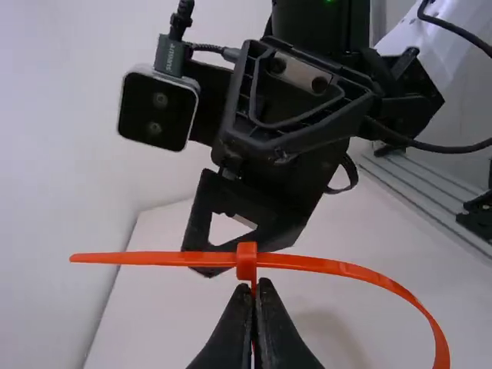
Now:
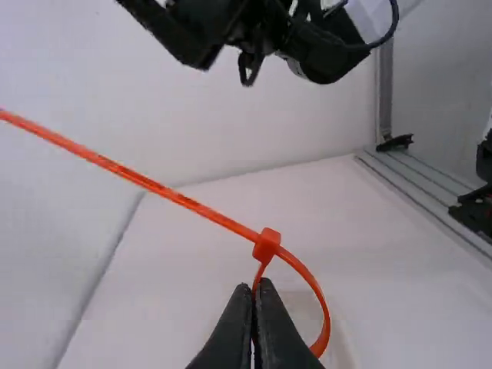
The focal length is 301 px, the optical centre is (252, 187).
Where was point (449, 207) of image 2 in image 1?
[456, 215]
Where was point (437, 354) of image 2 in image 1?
out of view
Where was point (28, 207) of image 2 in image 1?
[26, 244]
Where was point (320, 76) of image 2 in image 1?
moved
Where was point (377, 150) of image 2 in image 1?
[375, 154]
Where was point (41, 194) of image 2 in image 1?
[39, 229]
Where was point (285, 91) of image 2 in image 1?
hidden
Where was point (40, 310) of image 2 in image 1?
[45, 354]
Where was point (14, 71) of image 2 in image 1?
[2, 99]
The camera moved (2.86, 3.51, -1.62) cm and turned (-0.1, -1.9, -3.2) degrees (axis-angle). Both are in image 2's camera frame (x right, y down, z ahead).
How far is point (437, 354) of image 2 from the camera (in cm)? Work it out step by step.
In image 1: out of view, so can't triangulate
Depth ≈ 35.7 cm
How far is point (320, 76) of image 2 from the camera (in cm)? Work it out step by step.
In image 1: it moved, so can't triangulate
Depth ≈ 29.9 cm
